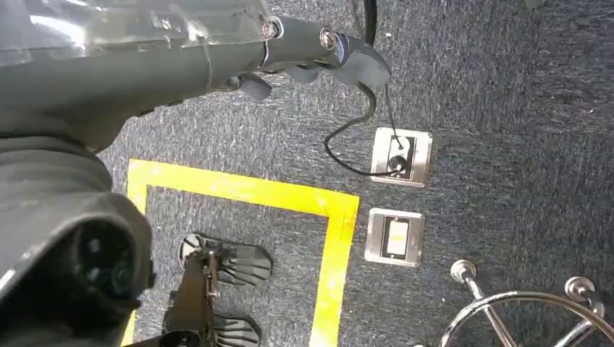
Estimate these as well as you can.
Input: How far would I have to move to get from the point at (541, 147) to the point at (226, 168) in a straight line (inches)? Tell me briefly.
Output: That's roughly 26.3 in.
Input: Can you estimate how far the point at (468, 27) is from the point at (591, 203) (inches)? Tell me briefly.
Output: approx 16.5 in
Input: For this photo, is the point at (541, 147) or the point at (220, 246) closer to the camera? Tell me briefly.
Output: Looks like the point at (541, 147).
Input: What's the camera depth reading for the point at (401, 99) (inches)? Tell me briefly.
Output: 25.6 in, roughly.
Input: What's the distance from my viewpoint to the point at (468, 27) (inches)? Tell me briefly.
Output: It's about 24.5 in away.
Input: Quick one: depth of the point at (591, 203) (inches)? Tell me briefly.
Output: Roughly 23.3 in.
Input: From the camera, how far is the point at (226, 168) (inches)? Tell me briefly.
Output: Its depth is about 28.8 in.
